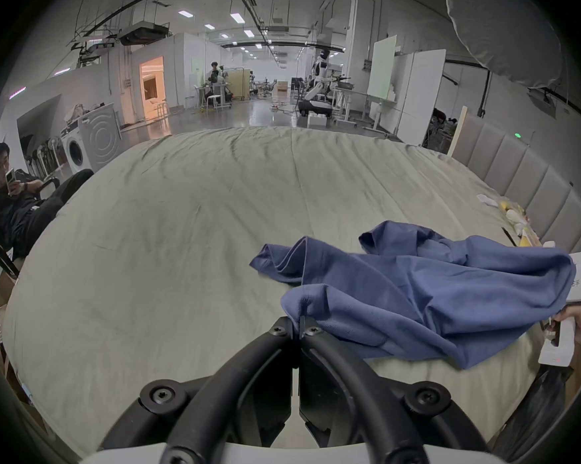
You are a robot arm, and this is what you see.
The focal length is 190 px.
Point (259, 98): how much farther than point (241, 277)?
Point (259, 98) is farther by 553.7 cm.

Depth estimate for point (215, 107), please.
About 414.9 cm.

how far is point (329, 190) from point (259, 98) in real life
About 733.1 cm apart.

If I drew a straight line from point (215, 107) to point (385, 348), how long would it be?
I'd say 572.8 cm.

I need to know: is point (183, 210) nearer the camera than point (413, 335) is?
nope

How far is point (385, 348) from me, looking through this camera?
Approximately 14.4 cm.

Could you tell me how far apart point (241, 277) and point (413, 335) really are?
Looks like 19.9 cm.

